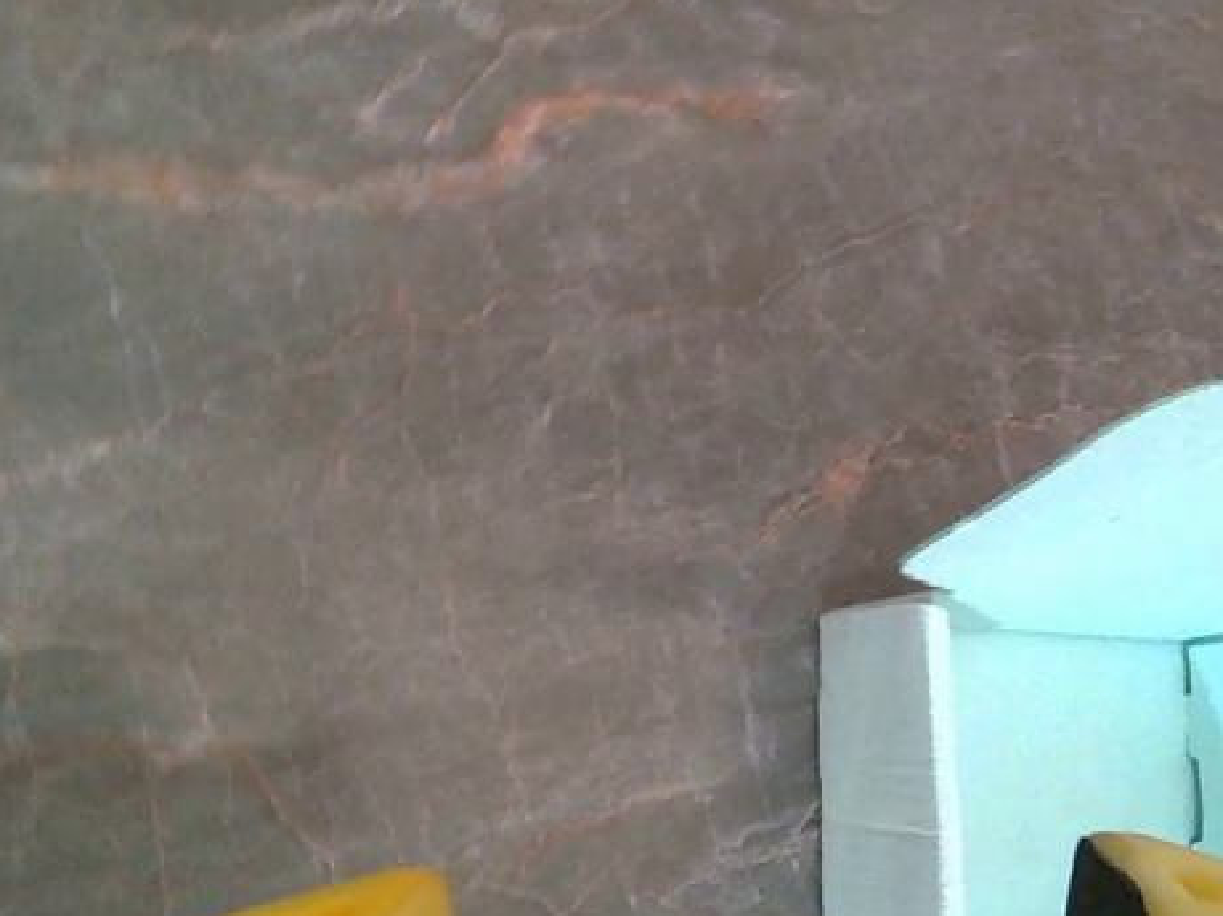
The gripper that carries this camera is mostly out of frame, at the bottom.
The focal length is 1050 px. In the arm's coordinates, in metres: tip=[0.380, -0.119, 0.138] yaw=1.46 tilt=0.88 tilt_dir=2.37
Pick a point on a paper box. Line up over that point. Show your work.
Paper box: at (1104, 662)
Going straight down, the gripper lands at: (368, 806)
Offset right in the image ≈ 0.212 m
Offset up in the image ≈ 0.032 m
Image right, in the arm's axes = (cos(yaw), sin(yaw)) = (cos(1.46), sin(1.46)) = (0.111, 0.994)
Image up, in the arm's axes = (-sin(yaw), cos(yaw)) = (-0.994, 0.111)
Move = offset right × image right + offset up × image up = 0.212 × (0.111, 0.994) + 0.032 × (-0.994, 0.111) = (-0.008, 0.214) m
Target = tip + move = (0.380, -0.119) + (-0.008, 0.214) = (0.372, 0.095) m
Length of the move = √((-0.008)² + 0.214²) = 0.214 m
Lined up already (within 0.02 m)? 0.214 ≥ 0.02, so no
